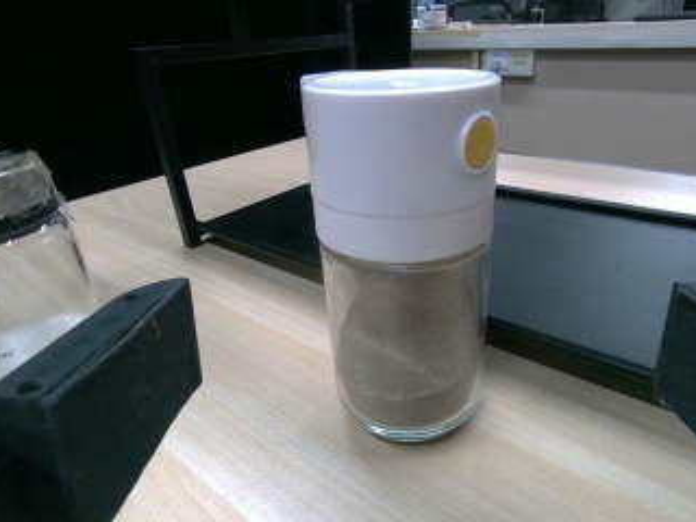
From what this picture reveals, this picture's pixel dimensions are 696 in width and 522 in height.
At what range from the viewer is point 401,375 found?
161mm

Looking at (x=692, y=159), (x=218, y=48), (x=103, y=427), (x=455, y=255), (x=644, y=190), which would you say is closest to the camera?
(x=103, y=427)

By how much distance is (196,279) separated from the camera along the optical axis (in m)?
0.318

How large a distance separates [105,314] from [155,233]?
13.54 inches

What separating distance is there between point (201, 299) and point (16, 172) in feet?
0.415

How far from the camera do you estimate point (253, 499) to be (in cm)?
16.5

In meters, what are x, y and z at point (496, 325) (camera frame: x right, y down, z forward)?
(0.069, 0.030, 0.215)

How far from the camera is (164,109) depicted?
32.4 centimetres

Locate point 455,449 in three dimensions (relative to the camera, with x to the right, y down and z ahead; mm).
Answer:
(40, 70, 174)

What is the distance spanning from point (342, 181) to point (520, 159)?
451 mm

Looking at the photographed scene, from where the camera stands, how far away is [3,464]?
56 mm

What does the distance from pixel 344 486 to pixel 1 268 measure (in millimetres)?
151

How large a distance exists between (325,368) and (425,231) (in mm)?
113

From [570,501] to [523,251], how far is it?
172mm

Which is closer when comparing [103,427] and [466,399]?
[103,427]

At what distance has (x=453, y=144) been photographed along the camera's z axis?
4.85 inches

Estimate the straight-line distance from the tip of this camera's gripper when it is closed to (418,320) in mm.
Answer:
41

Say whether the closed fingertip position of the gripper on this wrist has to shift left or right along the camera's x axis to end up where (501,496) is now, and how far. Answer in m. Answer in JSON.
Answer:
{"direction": "right", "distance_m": 0.035}

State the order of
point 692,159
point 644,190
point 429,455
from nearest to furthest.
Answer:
1. point 429,455
2. point 644,190
3. point 692,159

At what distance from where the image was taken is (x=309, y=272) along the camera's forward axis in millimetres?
313

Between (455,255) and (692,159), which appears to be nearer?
(455,255)

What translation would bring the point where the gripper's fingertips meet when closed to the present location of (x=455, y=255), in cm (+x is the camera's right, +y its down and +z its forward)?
(1.6, -0.8, 2.8)

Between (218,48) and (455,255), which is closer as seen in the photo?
(455,255)

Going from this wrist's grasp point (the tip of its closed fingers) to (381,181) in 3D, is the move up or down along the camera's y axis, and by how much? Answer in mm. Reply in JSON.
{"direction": "up", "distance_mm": 28}

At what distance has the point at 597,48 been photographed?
4.570 ft

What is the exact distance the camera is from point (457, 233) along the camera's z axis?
0.447ft

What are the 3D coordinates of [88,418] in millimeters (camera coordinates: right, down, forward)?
(-33, 20, 62)
